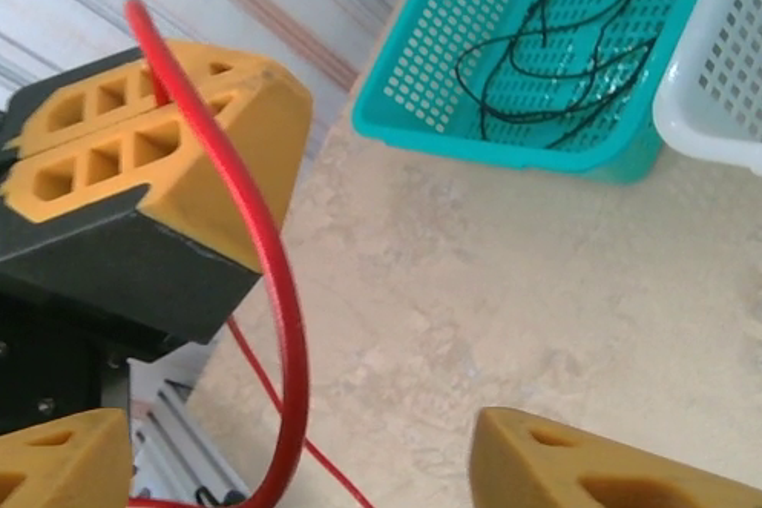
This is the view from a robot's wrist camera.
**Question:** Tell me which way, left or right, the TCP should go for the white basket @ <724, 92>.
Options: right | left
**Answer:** right

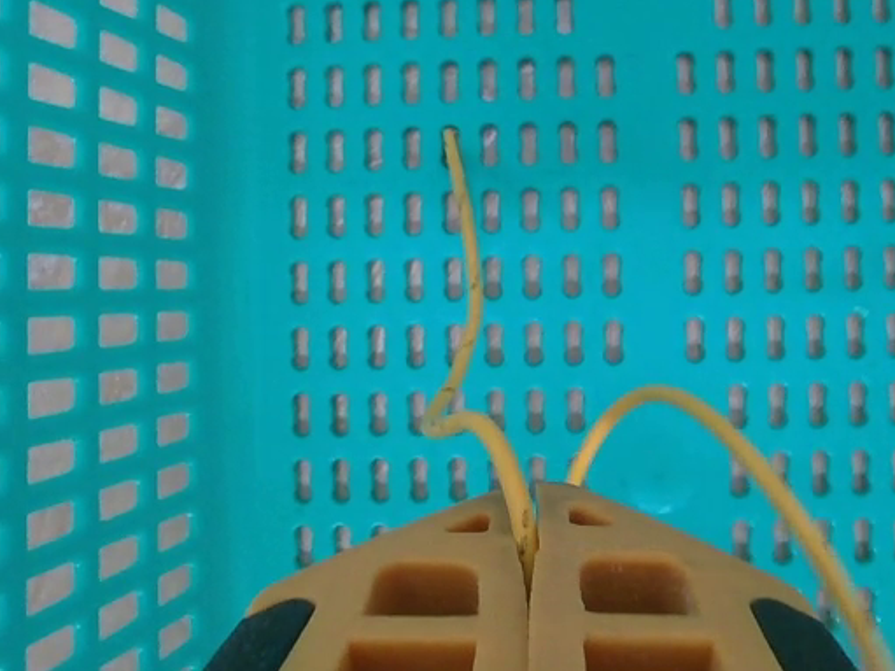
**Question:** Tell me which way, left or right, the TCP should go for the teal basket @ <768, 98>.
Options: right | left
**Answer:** right

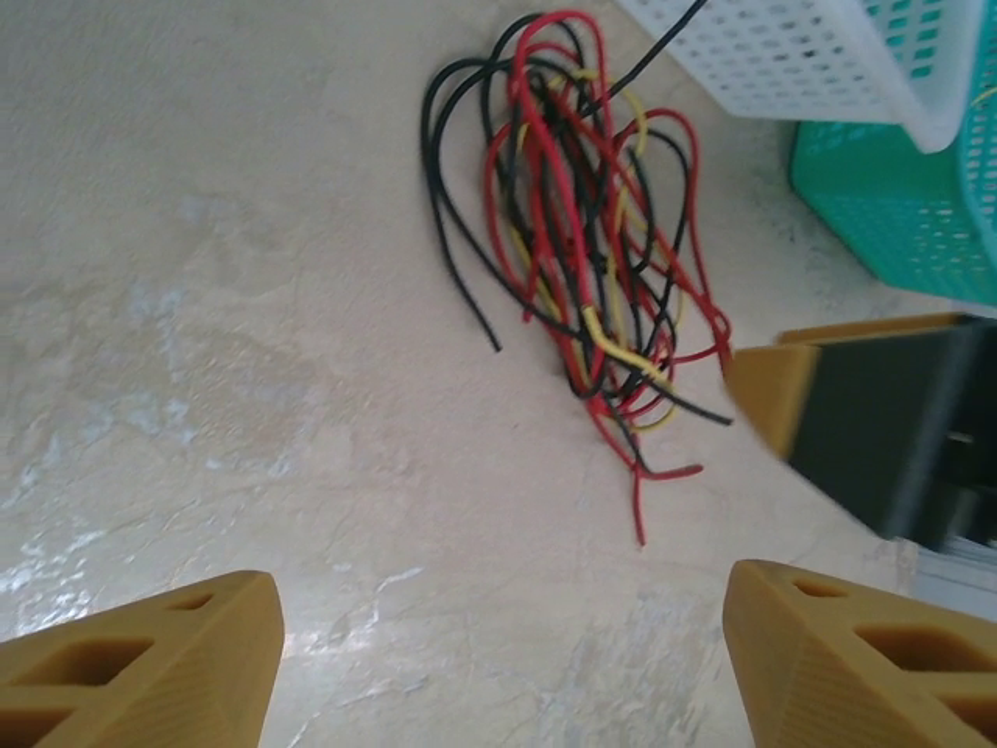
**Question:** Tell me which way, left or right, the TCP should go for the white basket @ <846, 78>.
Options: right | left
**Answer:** right

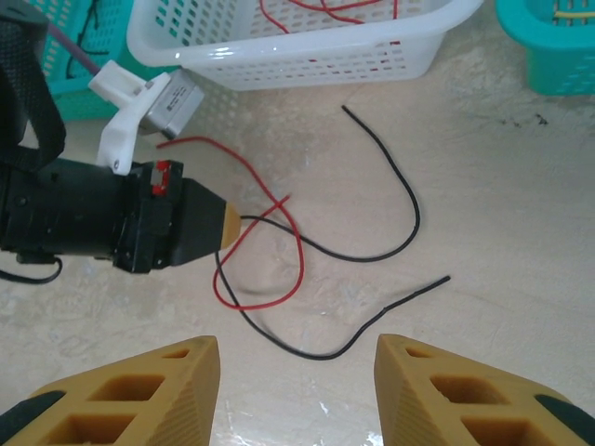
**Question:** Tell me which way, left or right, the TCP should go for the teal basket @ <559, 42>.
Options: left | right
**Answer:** right

